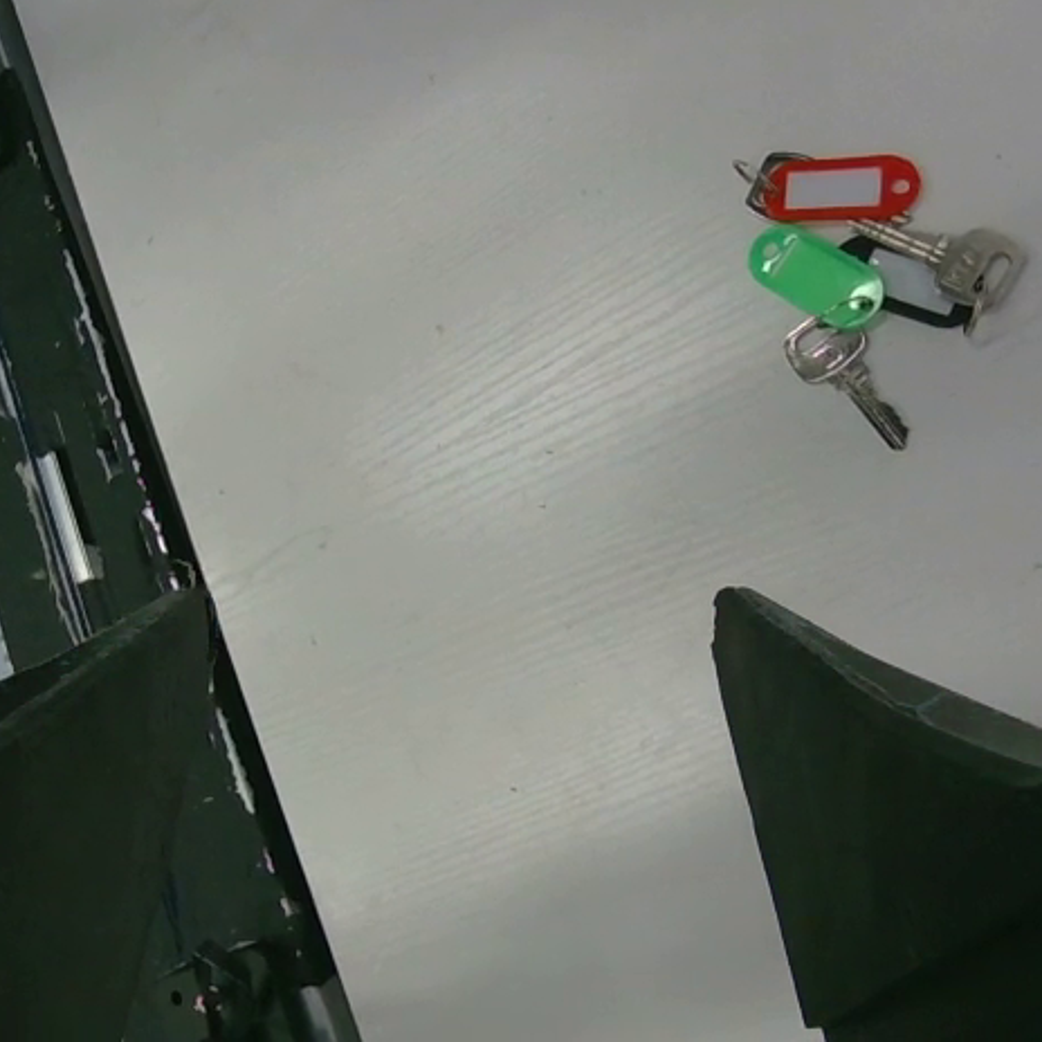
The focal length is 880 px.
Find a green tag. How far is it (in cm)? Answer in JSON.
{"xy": [805, 268], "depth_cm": 29.5}
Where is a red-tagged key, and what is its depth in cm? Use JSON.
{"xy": [865, 187], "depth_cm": 29.0}
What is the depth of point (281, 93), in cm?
39.3
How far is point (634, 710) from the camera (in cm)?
31.7
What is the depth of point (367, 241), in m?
0.372
